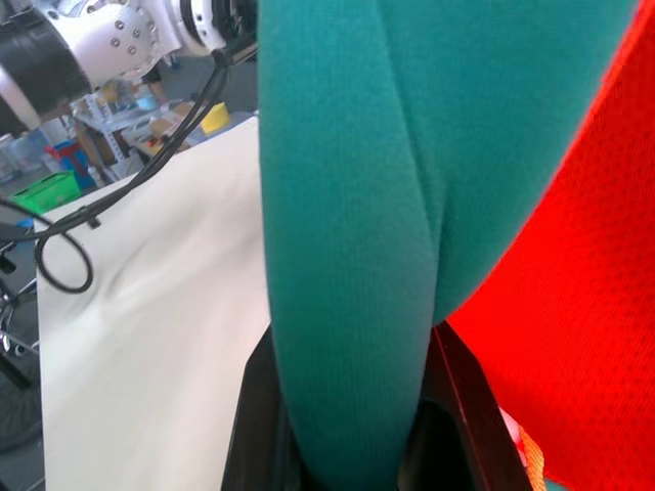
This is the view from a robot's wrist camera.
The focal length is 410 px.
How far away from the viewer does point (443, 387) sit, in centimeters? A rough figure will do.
Maybe 6 cm.

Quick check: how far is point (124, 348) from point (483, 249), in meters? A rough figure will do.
About 0.34 m, straight-line.

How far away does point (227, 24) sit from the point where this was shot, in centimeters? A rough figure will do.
Close to 26 cm.

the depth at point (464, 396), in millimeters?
59 mm, roughly.

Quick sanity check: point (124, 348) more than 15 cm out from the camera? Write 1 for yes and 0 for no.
1

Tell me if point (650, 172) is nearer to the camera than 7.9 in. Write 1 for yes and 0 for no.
1

